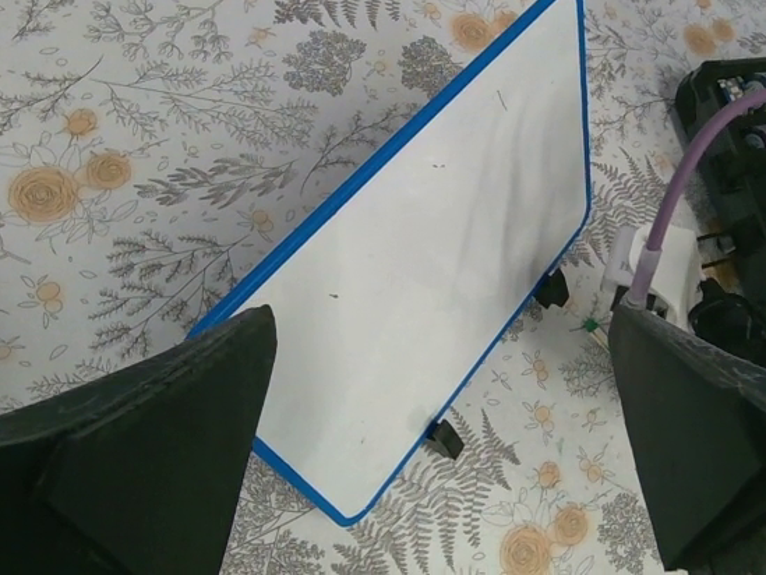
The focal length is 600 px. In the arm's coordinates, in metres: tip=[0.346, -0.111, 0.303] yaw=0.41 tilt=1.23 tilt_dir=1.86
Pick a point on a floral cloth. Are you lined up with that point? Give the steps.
Floral cloth: at (144, 66)
Going straight down, the gripper lands at: (337, 390)
Gap right in the picture ≈ -0.139 m
Gap up in the picture ≈ 0.236 m
Picture right, in the arm's axes = (cos(yaw), sin(yaw)) = (cos(0.41), sin(0.41)) = (0.917, 0.399)
Picture up, in the arm's axes = (-sin(yaw), cos(yaw)) = (-0.399, 0.917)
Move = gap right × picture right + gap up × picture up = -0.139 × (0.917, 0.399) + 0.236 × (-0.399, 0.917) = (-0.222, 0.161) m
New position = tip + move = (0.346, -0.111) + (-0.222, 0.161) = (0.124, 0.050) m
Distance to move = √((-0.222)² + 0.161²) = 0.274 m
Lined up (within 0.02 m)? 0.274 ≥ 0.02, so no
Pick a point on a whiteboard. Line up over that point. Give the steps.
Whiteboard: at (399, 281)
Going straight down, the gripper lands at: (337, 390)
Gap right in the picture ≈ 0.026 m
Gap up in the picture ≈ 0.055 m
Picture right, in the arm's axes = (cos(yaw), sin(yaw)) = (cos(0.41), sin(0.41)) = (0.917, 0.399)
Picture up, in the arm's axes = (-sin(yaw), cos(yaw)) = (-0.399, 0.917)
Move = gap right × picture right + gap up × picture up = 0.026 × (0.917, 0.399) + 0.055 × (-0.399, 0.917) = (0.002, 0.061) m
New position = tip + move = (0.346, -0.111) + (0.002, 0.061) = (0.348, -0.050) m
Distance to move = √(0.002² + 0.061²) = 0.061 m
Lined up before moving (within 0.02 m)? 0.061 ≥ 0.02, so no
